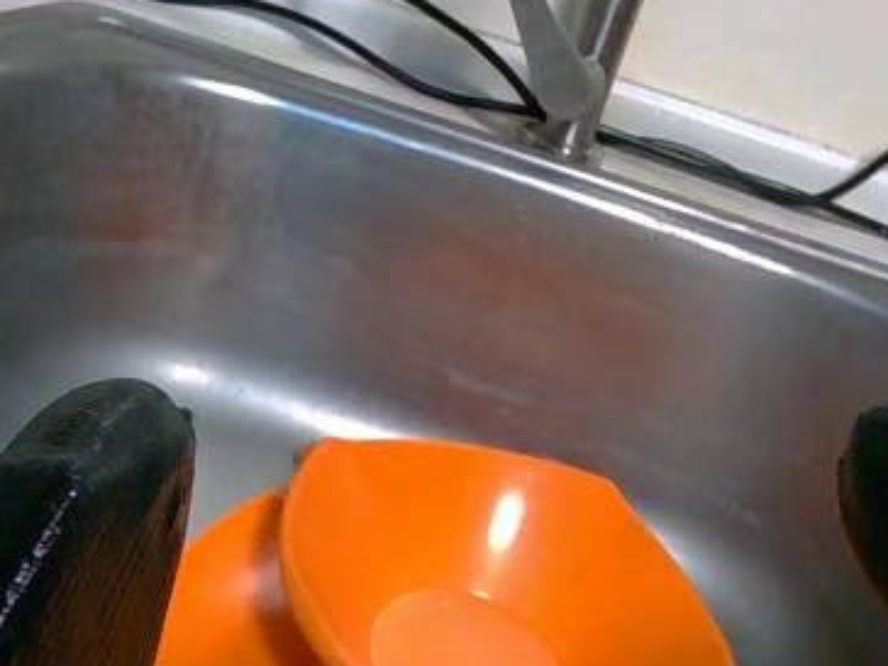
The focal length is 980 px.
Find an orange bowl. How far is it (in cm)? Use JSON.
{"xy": [484, 591], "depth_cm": 45.1}
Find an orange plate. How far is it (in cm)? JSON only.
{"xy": [235, 652], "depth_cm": 38.6}
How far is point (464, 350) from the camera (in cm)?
52.1
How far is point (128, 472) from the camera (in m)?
0.08
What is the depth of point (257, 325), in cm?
52.2
